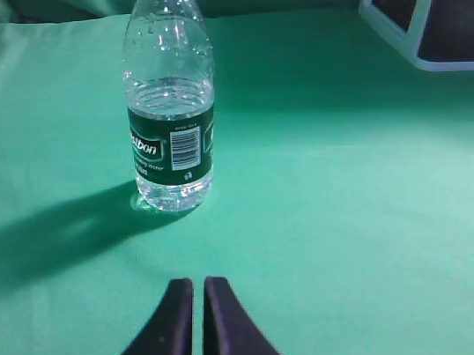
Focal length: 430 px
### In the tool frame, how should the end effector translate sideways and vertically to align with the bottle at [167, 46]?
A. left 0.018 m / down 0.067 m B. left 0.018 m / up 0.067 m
B.

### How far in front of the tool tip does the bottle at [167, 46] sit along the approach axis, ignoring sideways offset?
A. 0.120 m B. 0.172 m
B.

